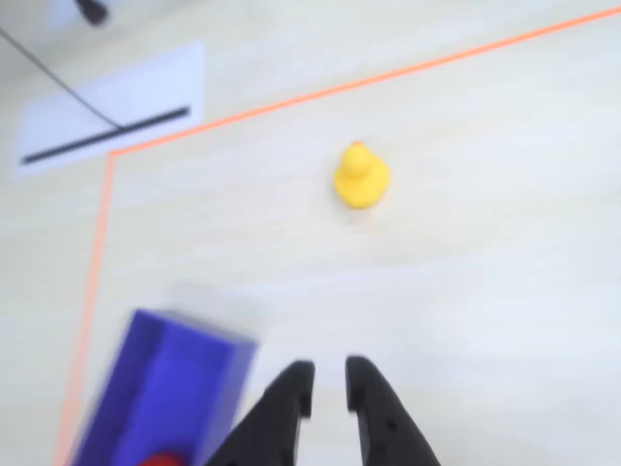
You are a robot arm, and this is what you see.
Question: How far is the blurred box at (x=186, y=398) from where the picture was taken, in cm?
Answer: 30.8 centimetres.

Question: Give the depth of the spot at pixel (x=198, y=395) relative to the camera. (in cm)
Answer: Its depth is about 30.6 centimetres.

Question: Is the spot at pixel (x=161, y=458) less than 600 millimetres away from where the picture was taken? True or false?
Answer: True

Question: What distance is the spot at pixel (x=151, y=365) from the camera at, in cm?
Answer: Looks like 32.7 centimetres.

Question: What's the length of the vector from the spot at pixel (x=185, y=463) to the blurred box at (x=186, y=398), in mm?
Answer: I get 52 millimetres.

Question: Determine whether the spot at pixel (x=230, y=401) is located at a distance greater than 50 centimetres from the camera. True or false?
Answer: False

